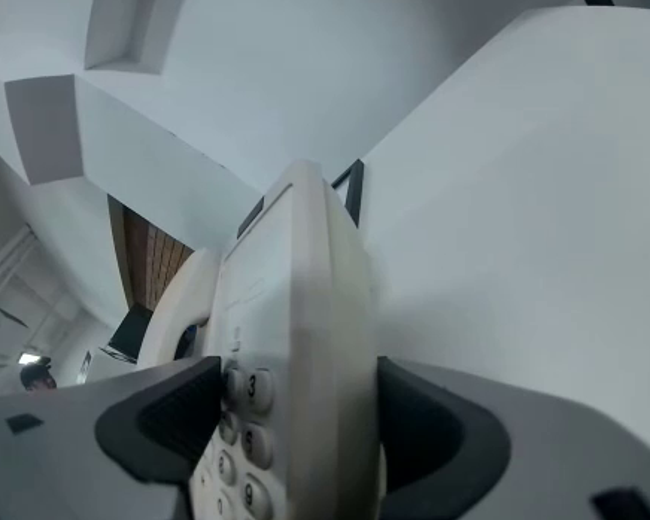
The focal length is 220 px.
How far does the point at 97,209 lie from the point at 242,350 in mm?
1129

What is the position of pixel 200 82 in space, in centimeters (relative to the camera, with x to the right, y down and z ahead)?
(-30.4, -45.8, 42.5)

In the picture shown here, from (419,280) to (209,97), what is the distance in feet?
2.10

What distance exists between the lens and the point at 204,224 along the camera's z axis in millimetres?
556

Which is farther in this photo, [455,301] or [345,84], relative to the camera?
[345,84]

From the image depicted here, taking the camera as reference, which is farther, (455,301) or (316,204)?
(455,301)

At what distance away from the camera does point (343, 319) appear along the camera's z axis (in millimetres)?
76

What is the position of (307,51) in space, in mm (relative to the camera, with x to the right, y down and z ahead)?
(-21, -449, 377)

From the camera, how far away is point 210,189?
474mm

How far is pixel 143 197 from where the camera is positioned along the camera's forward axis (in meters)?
0.51

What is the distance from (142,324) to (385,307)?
1.63 meters

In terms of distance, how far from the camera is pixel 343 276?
0.275 ft

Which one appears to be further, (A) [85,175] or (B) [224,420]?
(A) [85,175]

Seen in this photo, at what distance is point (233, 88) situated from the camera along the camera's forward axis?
43.9 centimetres

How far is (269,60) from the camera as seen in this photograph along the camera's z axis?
39.2cm

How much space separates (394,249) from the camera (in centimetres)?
20.3

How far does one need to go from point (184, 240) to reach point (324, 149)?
503mm
